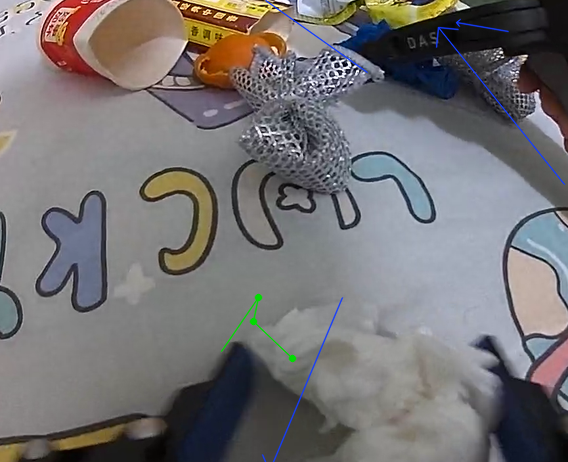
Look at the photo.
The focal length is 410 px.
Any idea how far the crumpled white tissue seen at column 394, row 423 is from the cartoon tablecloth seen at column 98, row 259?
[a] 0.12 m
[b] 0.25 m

a

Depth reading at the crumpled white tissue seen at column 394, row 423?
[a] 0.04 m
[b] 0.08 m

b

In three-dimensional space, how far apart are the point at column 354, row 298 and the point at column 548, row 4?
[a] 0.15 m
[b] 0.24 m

a

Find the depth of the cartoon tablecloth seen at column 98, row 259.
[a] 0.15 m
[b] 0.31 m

a

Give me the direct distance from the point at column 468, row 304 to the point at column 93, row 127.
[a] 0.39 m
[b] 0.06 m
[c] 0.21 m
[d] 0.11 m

c

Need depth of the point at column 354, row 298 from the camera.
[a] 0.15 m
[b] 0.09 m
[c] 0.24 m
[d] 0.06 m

a

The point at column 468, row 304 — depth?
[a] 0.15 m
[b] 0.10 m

a

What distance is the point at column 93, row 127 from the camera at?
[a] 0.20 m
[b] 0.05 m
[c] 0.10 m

a

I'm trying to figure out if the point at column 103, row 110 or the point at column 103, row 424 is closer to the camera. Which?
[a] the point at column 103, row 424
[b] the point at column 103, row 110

a

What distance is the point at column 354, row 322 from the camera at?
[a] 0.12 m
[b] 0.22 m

a

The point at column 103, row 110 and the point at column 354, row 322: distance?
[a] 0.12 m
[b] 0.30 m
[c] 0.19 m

c

